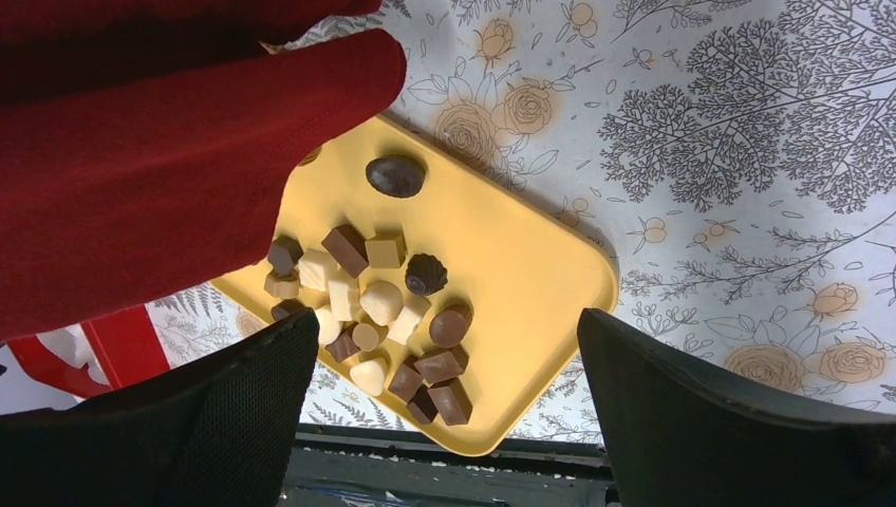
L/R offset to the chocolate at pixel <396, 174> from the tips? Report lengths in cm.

left by 3.3

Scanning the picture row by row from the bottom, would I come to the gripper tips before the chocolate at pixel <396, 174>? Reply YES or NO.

YES

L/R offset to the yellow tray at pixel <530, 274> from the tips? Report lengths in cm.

right by 5.0

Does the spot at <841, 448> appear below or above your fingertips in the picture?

below

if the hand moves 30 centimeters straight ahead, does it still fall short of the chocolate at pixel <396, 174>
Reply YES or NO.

NO

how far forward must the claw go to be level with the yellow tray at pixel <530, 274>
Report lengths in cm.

9.6

